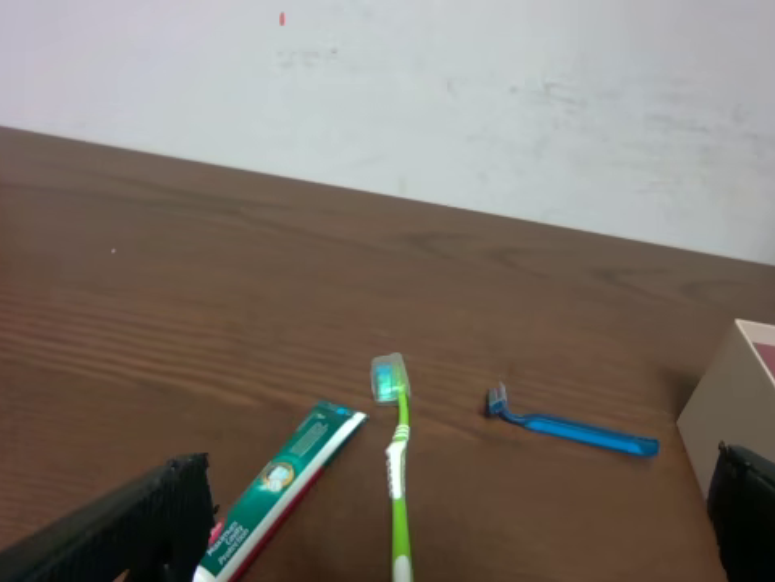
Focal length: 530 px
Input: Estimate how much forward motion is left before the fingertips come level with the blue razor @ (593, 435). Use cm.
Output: Approx. 18.8 cm.
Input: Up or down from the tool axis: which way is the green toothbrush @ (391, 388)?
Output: The gripper should go down.
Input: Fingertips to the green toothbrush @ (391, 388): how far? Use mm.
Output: Looks like 241 mm.
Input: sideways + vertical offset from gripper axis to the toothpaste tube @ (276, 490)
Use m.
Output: Shift 0.083 m left and 0.123 m down.
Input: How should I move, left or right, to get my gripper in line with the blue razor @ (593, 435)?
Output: The blue razor @ (593, 435)? right.
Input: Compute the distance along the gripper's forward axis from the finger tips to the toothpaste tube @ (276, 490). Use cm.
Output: It's 11.2 cm.
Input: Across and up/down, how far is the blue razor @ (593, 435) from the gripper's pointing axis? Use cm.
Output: It's 9.0 cm right and 15.6 cm down in the gripper's frame.
